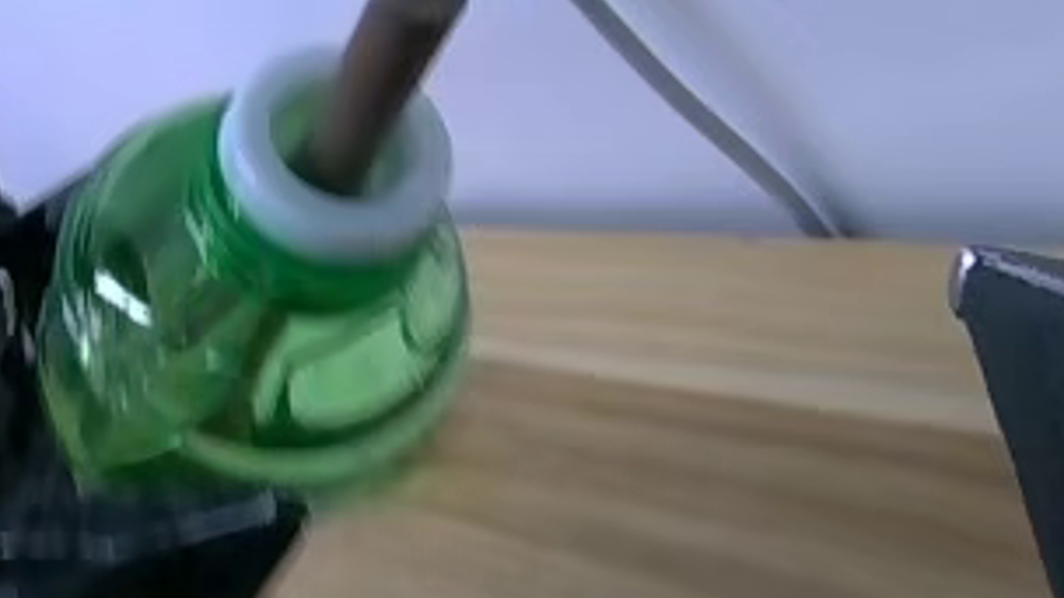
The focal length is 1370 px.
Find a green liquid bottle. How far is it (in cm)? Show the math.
Location: (250, 326)
Edges: (58, 259), (463, 285)
Size in pixels = √((463 - 58)² + (285 - 259)²) = 406 px
Actual size ≈ 4.5 cm
Distance = focal length × actual size / size in pixels = 1370 × 4.5 / 406 = 15.2 cm
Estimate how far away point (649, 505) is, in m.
0.438
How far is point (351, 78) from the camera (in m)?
0.121
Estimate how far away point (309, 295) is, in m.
0.138
